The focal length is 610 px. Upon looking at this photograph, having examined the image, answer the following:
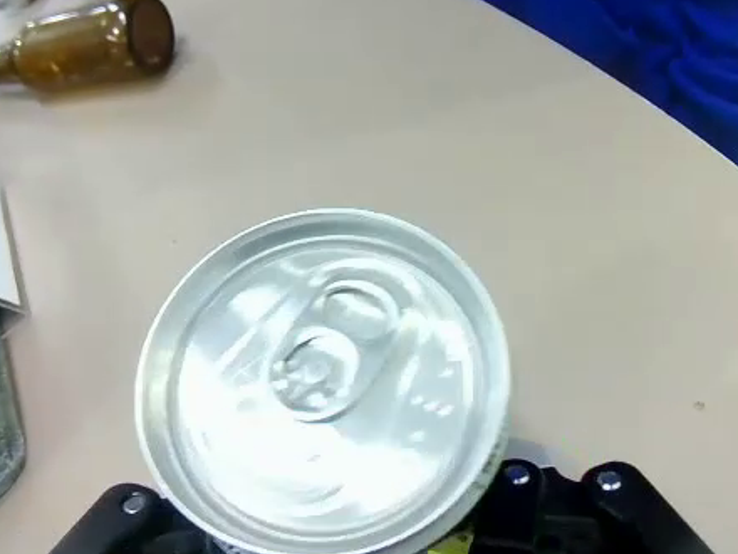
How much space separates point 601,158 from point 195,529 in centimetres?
22.5

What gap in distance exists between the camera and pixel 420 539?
0.084 meters

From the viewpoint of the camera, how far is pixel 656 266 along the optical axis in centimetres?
22.1

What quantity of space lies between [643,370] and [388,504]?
153 mm

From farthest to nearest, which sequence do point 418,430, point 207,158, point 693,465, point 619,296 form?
point 207,158, point 619,296, point 693,465, point 418,430

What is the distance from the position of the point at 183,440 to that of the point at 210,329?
0.018m

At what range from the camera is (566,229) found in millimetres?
239

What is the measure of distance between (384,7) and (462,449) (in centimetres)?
31.9

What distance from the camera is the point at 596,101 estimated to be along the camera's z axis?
0.884 ft

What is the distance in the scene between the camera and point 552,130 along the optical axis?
26.6cm

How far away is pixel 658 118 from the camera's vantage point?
10.07 inches

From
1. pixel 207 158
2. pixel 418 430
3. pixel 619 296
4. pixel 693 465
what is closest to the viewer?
pixel 418 430

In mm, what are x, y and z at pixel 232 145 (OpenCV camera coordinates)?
(-72, -69, 311)

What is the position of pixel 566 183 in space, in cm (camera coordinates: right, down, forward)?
(8.5, -3.9, 25.0)

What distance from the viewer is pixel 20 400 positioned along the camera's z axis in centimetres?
26.0

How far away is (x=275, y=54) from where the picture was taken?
1.126 feet

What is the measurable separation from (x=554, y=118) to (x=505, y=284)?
3.58 inches

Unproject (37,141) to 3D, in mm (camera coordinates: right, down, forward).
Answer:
(-226, -91, 366)

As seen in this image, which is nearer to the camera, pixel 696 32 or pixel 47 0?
pixel 696 32

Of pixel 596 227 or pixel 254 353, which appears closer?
pixel 254 353

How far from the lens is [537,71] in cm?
28.7

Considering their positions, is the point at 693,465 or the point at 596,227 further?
the point at 596,227

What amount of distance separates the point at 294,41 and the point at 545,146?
17.2 centimetres
